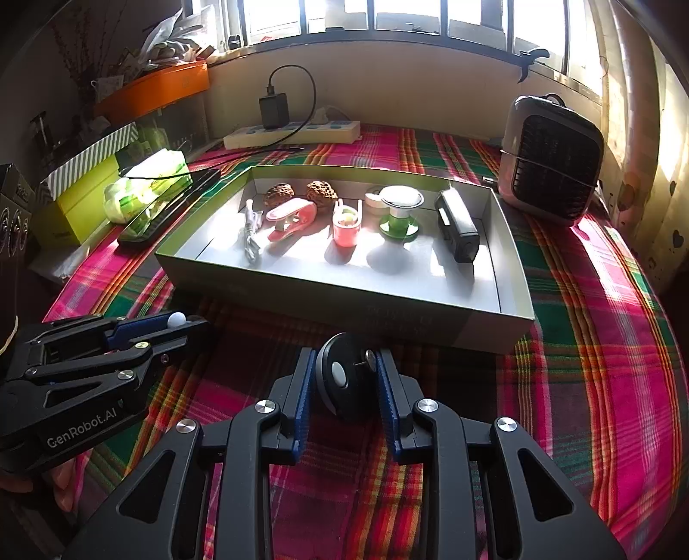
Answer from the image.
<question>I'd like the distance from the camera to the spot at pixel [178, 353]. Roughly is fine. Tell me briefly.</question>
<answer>4 in from the camera.</answer>
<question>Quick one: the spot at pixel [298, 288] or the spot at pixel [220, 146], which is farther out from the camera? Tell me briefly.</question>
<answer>It's the spot at pixel [220, 146].</answer>
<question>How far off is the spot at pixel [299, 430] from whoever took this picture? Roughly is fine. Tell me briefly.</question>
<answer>About 3 in from the camera.</answer>
